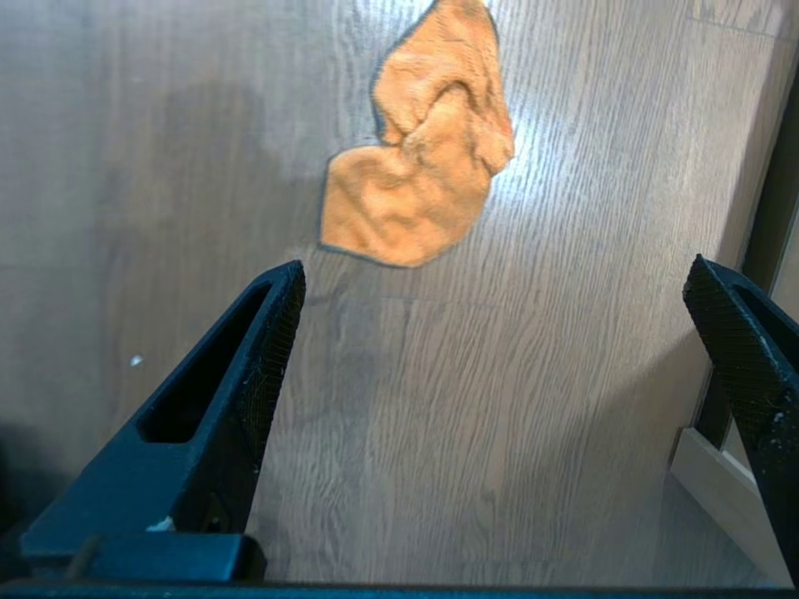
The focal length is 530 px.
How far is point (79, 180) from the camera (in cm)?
45.9
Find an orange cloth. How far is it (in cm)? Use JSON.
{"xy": [421, 166], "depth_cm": 48.1}
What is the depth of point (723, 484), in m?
0.550
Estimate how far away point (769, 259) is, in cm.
53.6
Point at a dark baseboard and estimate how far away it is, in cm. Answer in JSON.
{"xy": [787, 166], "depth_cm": 52.5}
